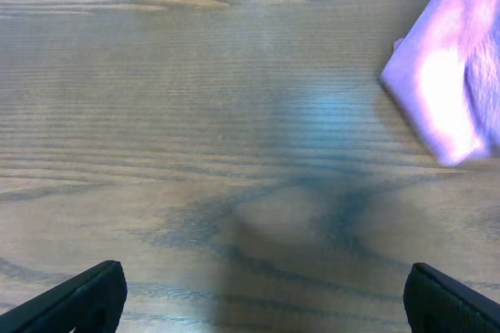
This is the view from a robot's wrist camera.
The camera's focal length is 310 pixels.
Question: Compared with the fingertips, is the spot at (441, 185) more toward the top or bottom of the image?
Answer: top

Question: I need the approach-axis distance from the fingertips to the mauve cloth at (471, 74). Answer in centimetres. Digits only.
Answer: 14.8

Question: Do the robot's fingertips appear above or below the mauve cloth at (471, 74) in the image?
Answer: below

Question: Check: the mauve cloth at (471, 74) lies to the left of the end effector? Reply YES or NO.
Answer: NO

